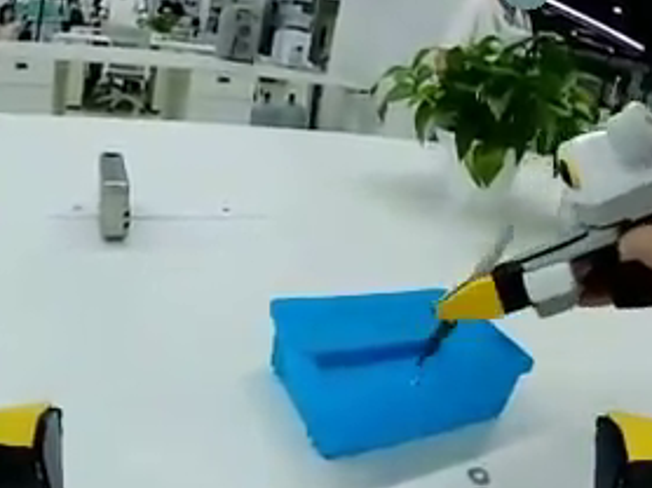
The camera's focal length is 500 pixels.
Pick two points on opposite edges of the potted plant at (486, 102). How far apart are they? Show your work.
Real size ≈ 21.6 cm
Endpoints: (462, 48), (515, 165)
Size in pixels = √((515 − 462)² + (165 − 48)²) = 128 px
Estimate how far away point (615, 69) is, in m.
4.381
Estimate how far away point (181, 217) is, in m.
0.597
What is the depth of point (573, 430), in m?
0.316
